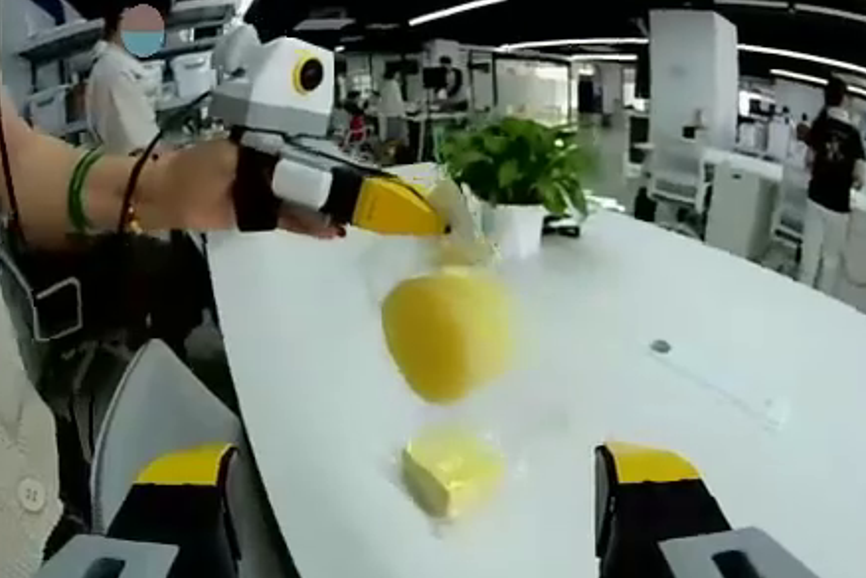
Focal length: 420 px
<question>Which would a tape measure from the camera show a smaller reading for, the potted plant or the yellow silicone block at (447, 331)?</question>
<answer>The yellow silicone block</answer>
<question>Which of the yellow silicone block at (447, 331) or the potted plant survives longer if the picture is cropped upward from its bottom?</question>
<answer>The potted plant</answer>
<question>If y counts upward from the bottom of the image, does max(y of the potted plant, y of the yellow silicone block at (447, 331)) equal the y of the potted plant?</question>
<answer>Yes</answer>
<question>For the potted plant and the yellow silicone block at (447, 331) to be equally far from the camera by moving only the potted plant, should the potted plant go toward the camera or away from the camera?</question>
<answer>Toward the camera</answer>
